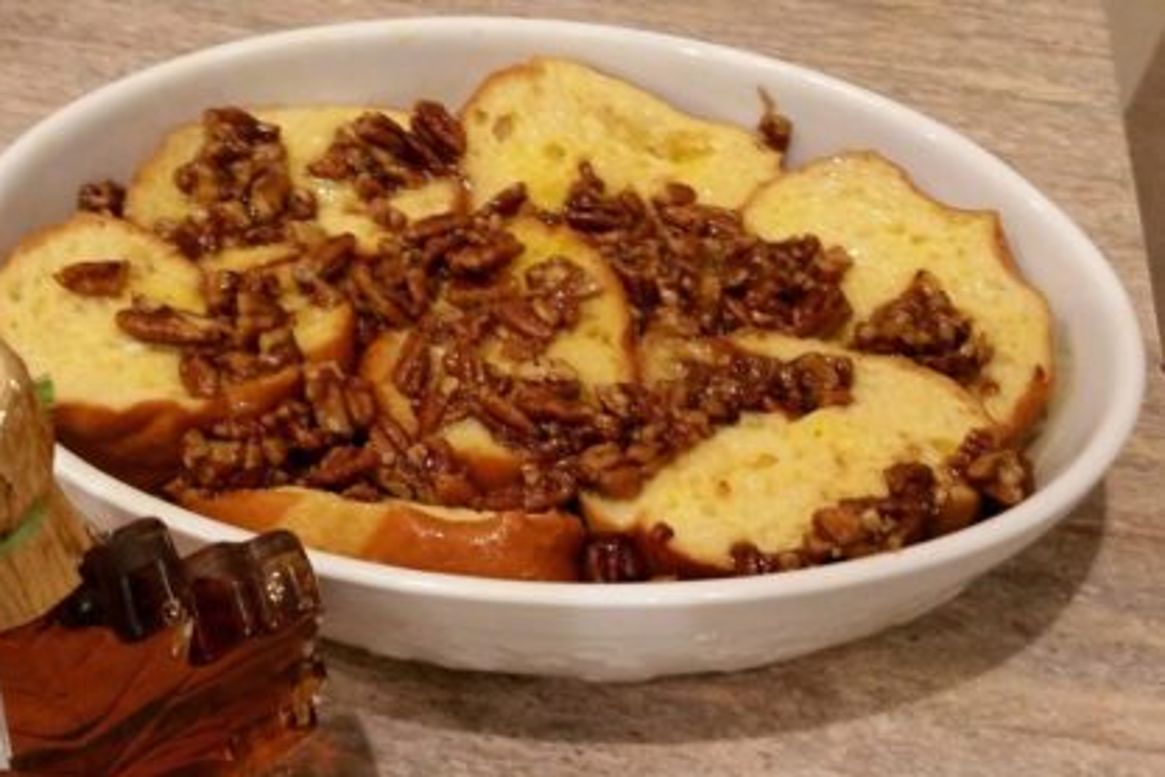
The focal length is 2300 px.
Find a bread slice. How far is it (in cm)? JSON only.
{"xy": [412, 532], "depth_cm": 52.0}
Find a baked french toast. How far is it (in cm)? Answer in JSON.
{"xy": [540, 336], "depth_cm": 57.8}
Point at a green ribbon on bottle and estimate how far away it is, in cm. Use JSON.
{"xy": [9, 538], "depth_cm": 43.3}
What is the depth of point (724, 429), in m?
0.562
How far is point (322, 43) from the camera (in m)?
0.651
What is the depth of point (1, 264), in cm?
59.5
